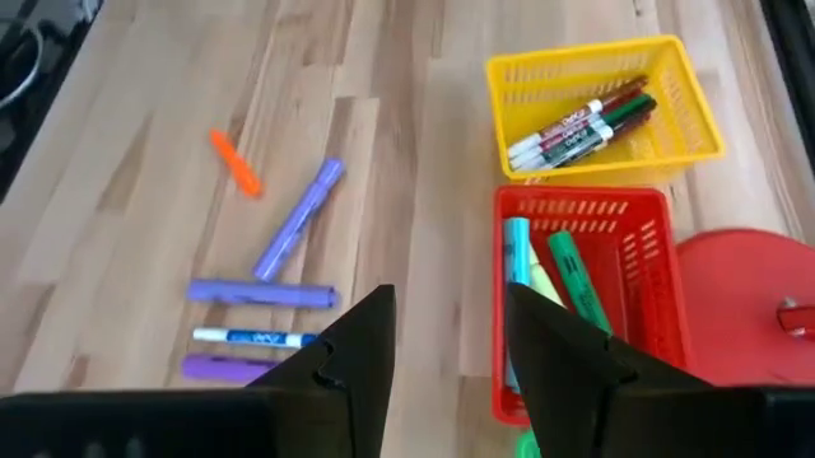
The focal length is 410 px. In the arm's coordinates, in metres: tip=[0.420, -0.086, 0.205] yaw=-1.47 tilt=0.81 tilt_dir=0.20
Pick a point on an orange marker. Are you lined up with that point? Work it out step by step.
Orange marker: at (245, 177)
Going straight down, the gripper lands at: (462, 378)
Gap right in the image ≈ -0.187 m
Gap up in the image ≈ 0.171 m
Image right, in the arm's axes = (cos(yaw), sin(yaw)) = (cos(-1.47), sin(-1.47)) = (0.101, -0.995)
Image up, in the arm's axes = (-sin(yaw), cos(yaw)) = (0.995, 0.101)
Move = gap right × image right + gap up × image up = -0.187 × (0.101, -0.995) + 0.171 × (0.995, 0.101) = (0.151, 0.203) m
Goal = tip + move = (0.420, -0.086) + (0.151, 0.203) = (0.571, 0.117) m
Distance to move = √(0.151² + 0.203²) = 0.253 m
Lined up (within 0.02 m)? 0.253 ≥ 0.02, so no
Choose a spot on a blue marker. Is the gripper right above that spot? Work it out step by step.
Blue marker: at (275, 339)
Going straight down, the gripper lands at: (462, 378)
Gap right in the image ≈ -0.140 m
Gap up in the image ≈ 0.028 m
Image right, in the arm's axes = (cos(yaw), sin(yaw)) = (cos(-1.47), sin(-1.47)) = (0.101, -0.995)
Image up, in the arm's axes = (-sin(yaw), cos(yaw)) = (0.995, 0.101)
Move = gap right × image right + gap up × image up = -0.140 × (0.101, -0.995) + 0.028 × (0.995, 0.101) = (0.014, 0.142) m
Goal = tip + move = (0.420, -0.086) + (0.014, 0.142) = (0.434, 0.056) m
Distance to move = √(0.014² + 0.142²) = 0.143 m
Lined up (within 0.02 m)? 0.143 ≥ 0.02, so no
